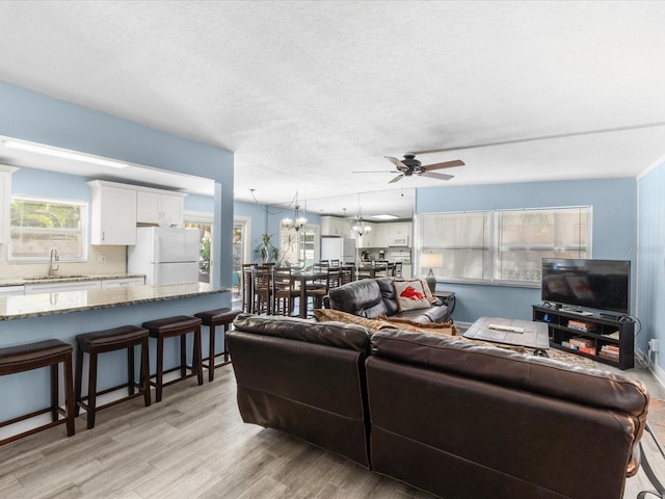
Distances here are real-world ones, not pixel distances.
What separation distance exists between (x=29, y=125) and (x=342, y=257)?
26.0ft

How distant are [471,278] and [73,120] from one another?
5.85 meters

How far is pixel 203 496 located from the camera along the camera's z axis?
6.09 feet

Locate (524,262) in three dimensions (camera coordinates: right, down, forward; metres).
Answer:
(3.17, 0.21, 5.71)

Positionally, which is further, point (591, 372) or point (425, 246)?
point (425, 246)

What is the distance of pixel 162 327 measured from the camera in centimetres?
298

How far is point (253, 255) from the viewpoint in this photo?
27.4 ft

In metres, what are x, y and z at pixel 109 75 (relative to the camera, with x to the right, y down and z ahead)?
(-1.51, -1.18, 2.33)

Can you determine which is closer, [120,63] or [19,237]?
[120,63]

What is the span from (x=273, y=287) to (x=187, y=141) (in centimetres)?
319

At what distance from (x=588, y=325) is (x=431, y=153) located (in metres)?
3.04

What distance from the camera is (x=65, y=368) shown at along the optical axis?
93.1 inches

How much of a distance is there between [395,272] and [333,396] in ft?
20.4

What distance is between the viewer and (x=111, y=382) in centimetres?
299

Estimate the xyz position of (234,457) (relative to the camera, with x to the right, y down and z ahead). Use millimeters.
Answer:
(-627, 1330, 2201)

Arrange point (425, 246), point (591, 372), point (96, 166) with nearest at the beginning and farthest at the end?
point (591, 372), point (96, 166), point (425, 246)

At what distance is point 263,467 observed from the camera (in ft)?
6.91

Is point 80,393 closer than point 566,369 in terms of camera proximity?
No

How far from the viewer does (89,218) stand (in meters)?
5.20

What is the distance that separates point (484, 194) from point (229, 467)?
5.57 meters

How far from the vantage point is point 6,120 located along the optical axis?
97.6 inches

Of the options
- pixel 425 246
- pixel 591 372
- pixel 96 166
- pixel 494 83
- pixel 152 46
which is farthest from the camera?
pixel 425 246

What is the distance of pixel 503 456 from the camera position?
1517mm
